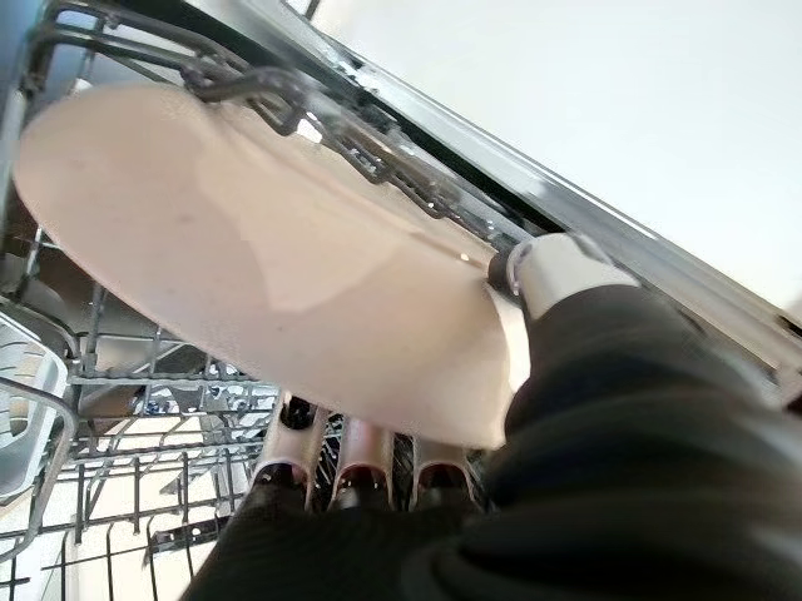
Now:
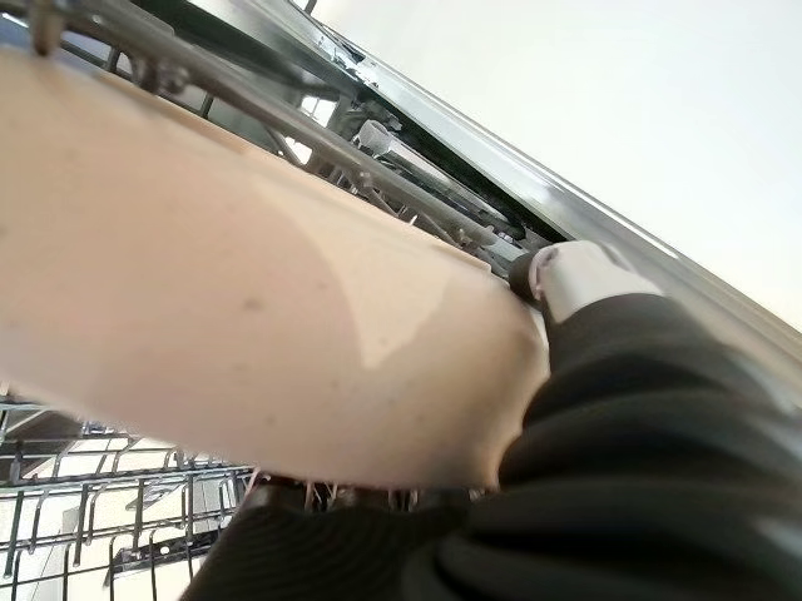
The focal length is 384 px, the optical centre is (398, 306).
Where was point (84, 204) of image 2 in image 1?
[255, 199]
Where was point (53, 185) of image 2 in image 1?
[235, 186]
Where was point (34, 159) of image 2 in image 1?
[221, 168]
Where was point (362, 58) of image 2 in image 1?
[361, 65]
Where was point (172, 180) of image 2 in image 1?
[308, 181]
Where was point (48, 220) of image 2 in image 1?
[234, 210]
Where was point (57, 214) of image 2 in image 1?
[239, 206]
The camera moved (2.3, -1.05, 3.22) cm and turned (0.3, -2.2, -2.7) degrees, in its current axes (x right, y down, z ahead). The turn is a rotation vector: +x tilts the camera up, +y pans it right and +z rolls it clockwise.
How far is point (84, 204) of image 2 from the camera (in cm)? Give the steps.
Match in image 1: (255, 199)
Lens distortion: small
With the camera's turn undone = (255, 199) rotated by (-0.3, 2.2, 2.7) degrees = (277, 196)
Disparity in x = 277 - 84 = 193 px
Pixels from centre = 277 - 398 = -121 px
Depth = (focal length * move right - pixels from centre * move ahead) / disparity = (384 * 2.3 - (-121) * 3.22) / 193 = (883.2 - (-389.62)) / 193 = 1272.82 / 193 = 6.6 cm
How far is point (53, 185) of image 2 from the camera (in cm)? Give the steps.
Match in image 1: (235, 186)
Lens distortion: small
With the camera's turn undone = (235, 186) rotated by (-0.3, 2.2, 2.7) degrees = (258, 183)
Disparity in x = 258 - 53 = 205 px
Pixels from centre = 258 - 398 = -140 px
Depth = (focal length * move right - pixels from centre * move ahead) / disparity = (384 * 2.3 - (-140) * 3.22) / 205 = (883.2 - (-450.8)) / 205 = 1334 / 205 = 6.5 cm
